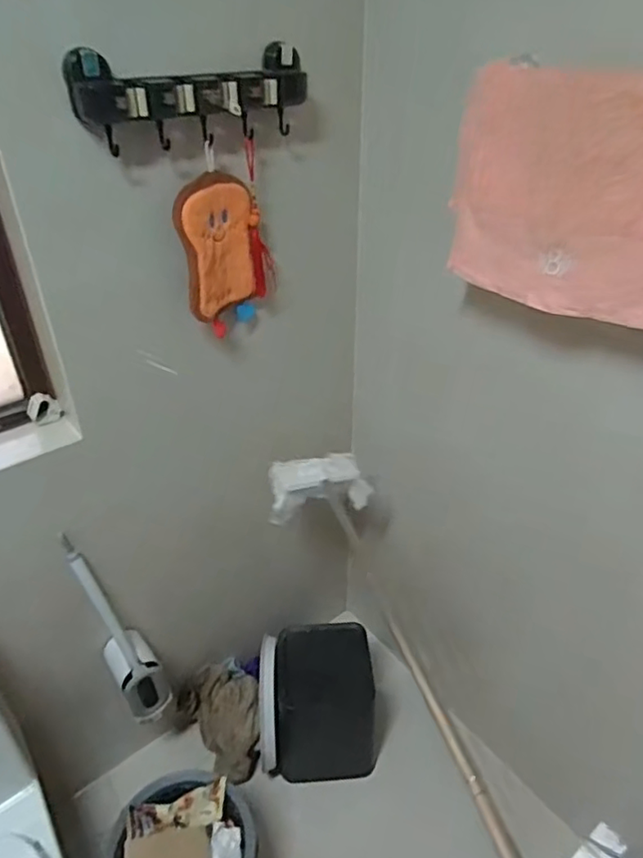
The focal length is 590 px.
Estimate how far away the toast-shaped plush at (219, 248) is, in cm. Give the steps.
Edge pixels: (205, 172), (232, 307)
Real size ≈ 22.4 cm
Size in the image = sqrt((232 - 205)^2 + (307 - 172)^2) = 138 px
Distance from the camera = focal length * real size / size in the image = 590 * 22.4 / 138 = 95.8 cm
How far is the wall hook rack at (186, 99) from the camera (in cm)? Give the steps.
Edge pixels: (70, 102), (307, 95)
Real size ≈ 33.7 cm
Size in the image = sqrt((307 - 70)^2 + (102 - 95)^2) = 237 px
Distance from the camera = focal length * real size / size in the image = 590 * 33.7 / 237 = 83.9 cm
